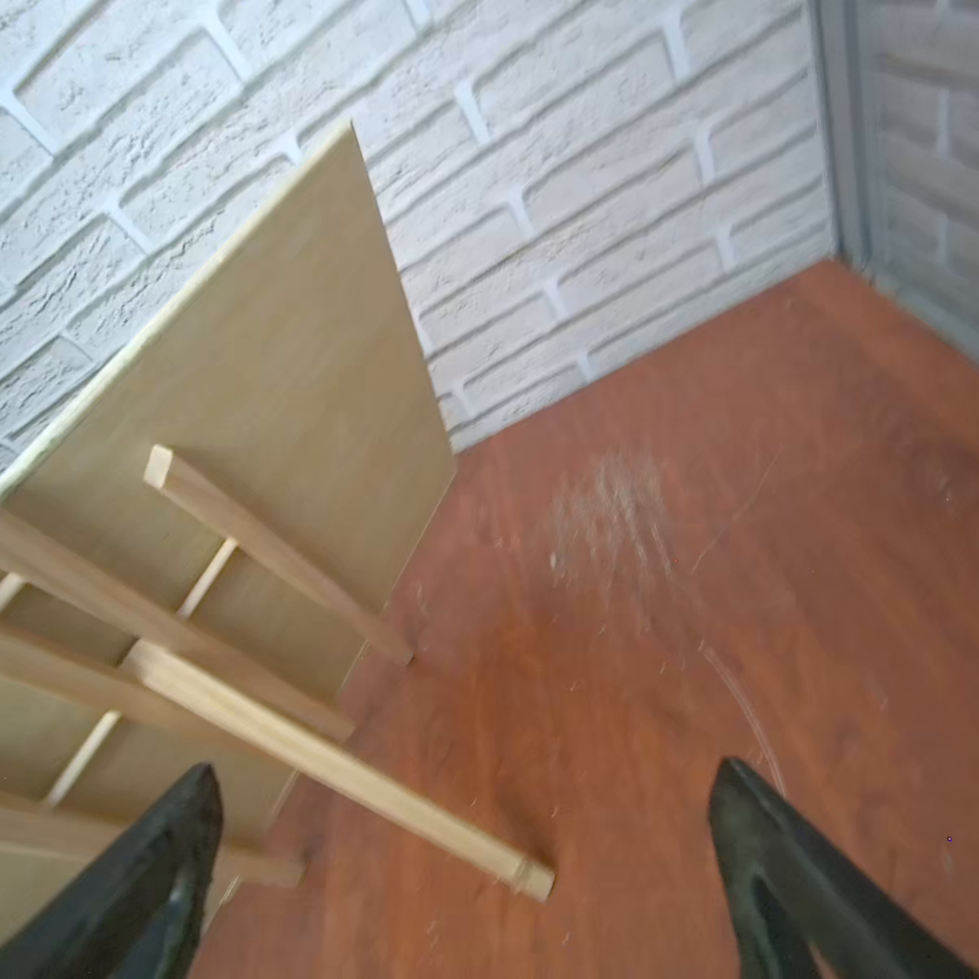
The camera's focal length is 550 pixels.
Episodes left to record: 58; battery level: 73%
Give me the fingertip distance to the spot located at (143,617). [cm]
About 17.5 cm.
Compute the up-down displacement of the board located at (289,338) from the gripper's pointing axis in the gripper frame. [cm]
Up by 2.9 cm.
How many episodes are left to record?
58 episodes
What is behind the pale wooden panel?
A white brick-patterned wall
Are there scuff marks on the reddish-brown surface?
Yes, there are
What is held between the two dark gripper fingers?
Nothing
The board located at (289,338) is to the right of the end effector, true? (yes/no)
No.
